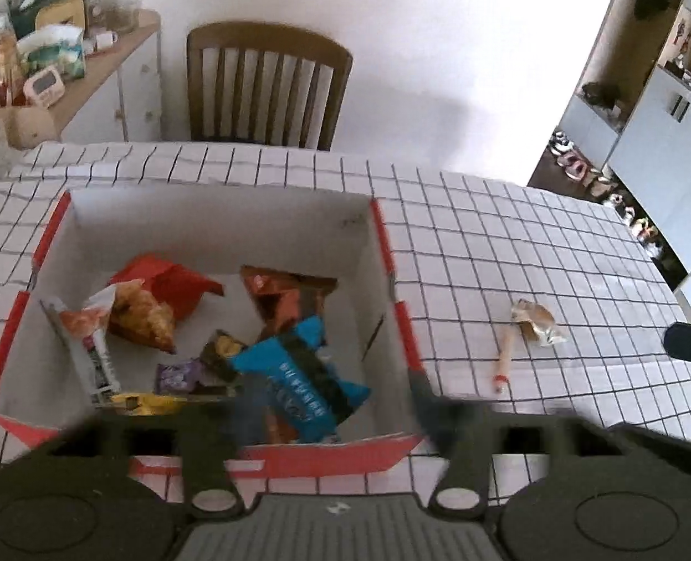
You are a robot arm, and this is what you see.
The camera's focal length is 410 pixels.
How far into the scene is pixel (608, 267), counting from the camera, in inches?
20.7 inches
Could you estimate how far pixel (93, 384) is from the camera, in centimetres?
24.9 centimetres
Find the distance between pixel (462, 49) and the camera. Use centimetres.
99.6 centimetres
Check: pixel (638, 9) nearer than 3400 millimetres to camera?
yep
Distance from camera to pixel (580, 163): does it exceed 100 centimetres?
yep
